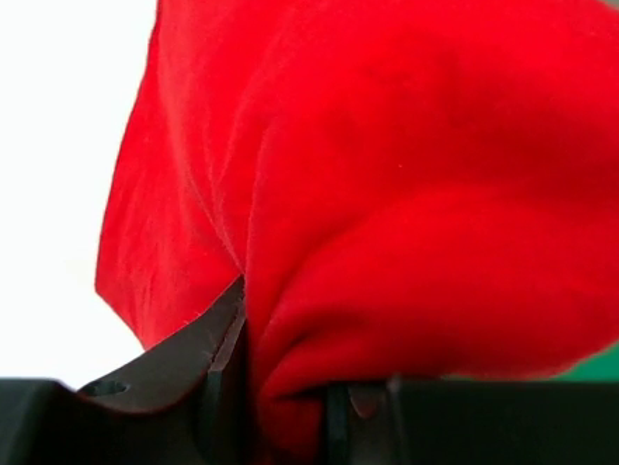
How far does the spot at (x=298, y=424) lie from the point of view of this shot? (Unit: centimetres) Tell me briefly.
Roughly 8.7 centimeters.

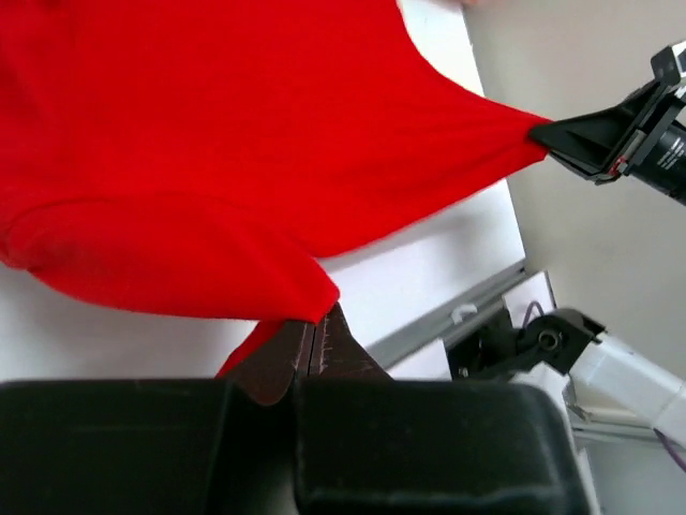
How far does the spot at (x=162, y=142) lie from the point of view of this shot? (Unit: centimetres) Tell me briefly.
Roughly 31.1 centimeters.

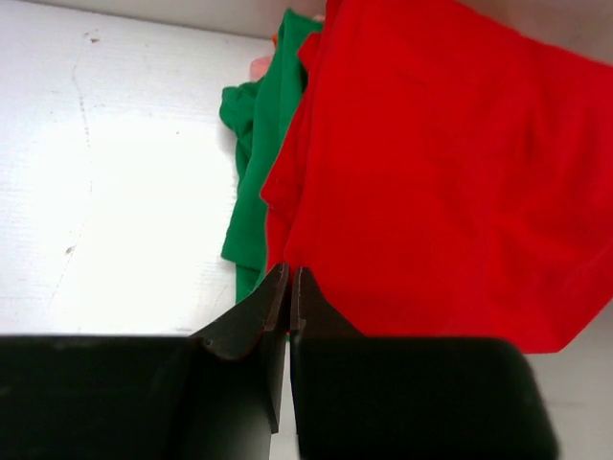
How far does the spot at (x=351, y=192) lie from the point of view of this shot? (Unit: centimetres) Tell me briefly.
Roughly 20.7 centimeters.

